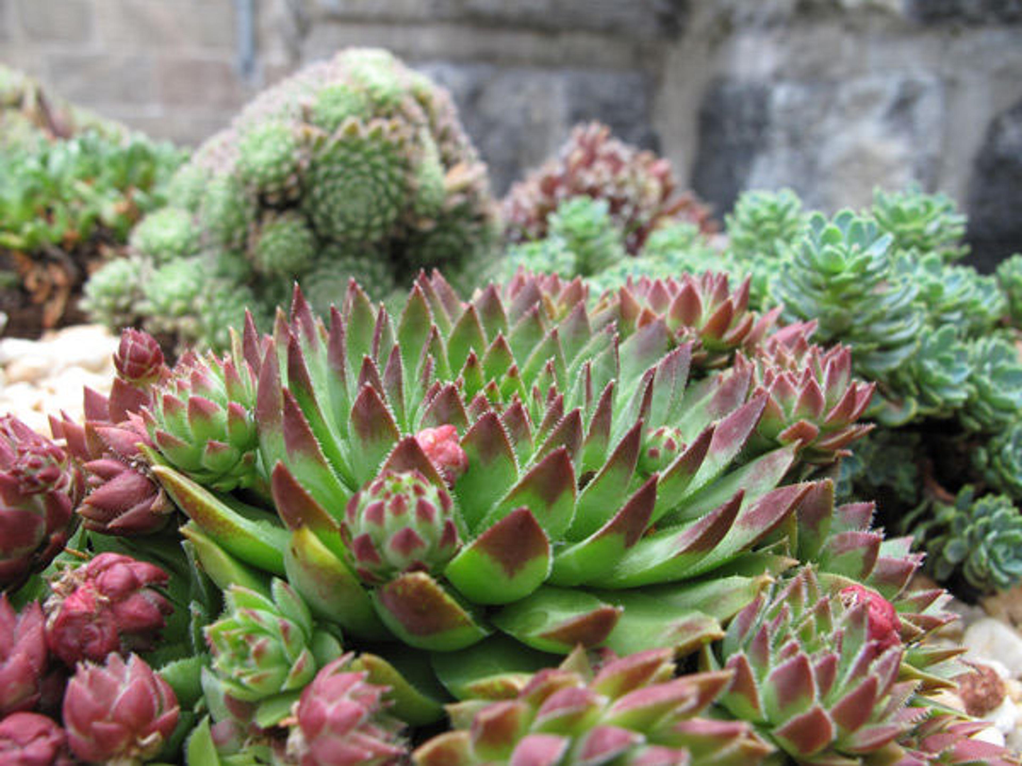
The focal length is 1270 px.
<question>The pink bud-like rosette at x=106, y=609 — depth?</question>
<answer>8.3 inches</answer>
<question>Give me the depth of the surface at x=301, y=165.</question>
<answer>15.1 inches</answer>
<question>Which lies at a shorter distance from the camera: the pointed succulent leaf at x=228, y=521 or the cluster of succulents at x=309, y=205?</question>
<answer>the pointed succulent leaf</answer>
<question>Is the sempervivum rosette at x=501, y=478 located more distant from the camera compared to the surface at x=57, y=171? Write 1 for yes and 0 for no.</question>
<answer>0</answer>
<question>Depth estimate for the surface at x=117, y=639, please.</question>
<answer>8.3 inches</answer>
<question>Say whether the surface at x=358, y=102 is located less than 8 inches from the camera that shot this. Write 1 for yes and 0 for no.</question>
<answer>0</answer>
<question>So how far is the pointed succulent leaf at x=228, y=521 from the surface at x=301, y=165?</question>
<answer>7.7 inches</answer>
